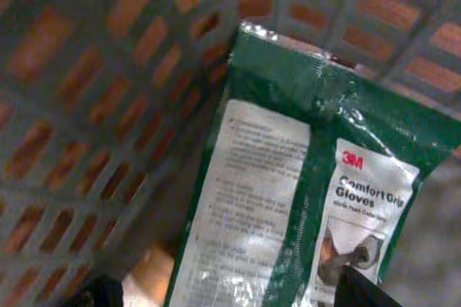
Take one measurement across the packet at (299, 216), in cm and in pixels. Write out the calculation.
Actual size ~ 12.7 cm
Edge pixels: (196, 187), (394, 243)
Size in the image = sqrt((394 - 196)**2 + (243 - 187)**2) = 206 px
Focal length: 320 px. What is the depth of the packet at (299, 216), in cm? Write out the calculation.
Distance from the camera = focal length * actual size / size in the image = 320 * 12.7 / 206 = 19.7 cm
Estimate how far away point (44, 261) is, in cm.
17.5
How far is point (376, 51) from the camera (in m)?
0.158
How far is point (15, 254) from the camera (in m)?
0.153
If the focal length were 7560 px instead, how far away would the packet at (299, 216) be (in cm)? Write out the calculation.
Distance from the camera = focal length * actual size / size in the image = 7560 * 12.7 / 206 = 466.1 cm
